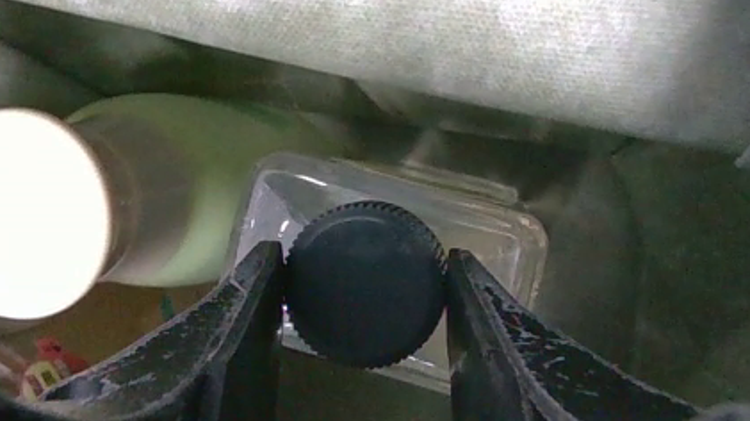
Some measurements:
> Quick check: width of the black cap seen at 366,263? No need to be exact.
3cm.
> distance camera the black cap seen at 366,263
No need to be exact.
13cm.
